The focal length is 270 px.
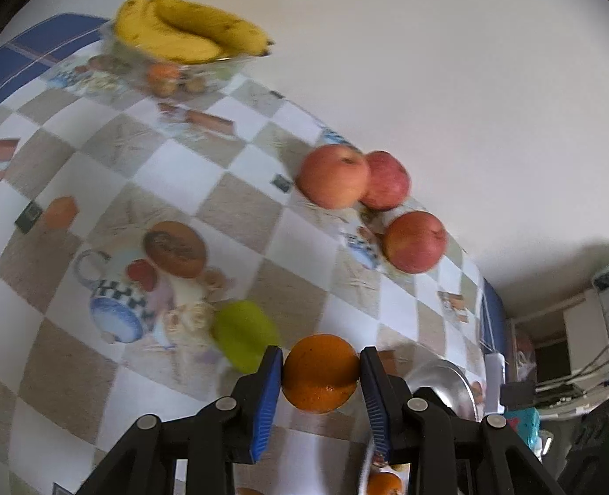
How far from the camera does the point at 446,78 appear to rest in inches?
10.51

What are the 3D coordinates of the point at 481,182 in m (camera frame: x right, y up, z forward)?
(0.283, 0.114, 0.360)

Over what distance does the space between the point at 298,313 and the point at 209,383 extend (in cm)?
9.1

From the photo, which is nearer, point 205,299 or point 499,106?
point 205,299

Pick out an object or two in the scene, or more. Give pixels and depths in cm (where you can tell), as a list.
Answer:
- small orange [320, 373]: 10.0 cm
- counter [181, 179]: 20.6 cm
- green fruit [245, 339]: 15.8 cm
- bananas [191, 27]

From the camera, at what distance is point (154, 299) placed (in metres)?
0.162

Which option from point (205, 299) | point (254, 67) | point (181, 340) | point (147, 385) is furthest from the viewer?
point (254, 67)

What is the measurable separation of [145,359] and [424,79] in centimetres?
41.5

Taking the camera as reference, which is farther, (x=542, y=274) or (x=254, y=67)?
(x=542, y=274)

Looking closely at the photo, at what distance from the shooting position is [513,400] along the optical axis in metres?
0.296

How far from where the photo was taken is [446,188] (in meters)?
0.391

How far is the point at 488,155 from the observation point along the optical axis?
1.061 ft

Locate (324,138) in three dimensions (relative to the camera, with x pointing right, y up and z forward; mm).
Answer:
(27, 152, 353)

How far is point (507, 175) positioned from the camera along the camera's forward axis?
332 millimetres

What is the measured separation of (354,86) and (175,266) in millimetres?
312

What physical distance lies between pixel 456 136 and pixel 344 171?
21.4 centimetres

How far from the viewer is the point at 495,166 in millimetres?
331

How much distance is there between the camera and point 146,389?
0.437ft
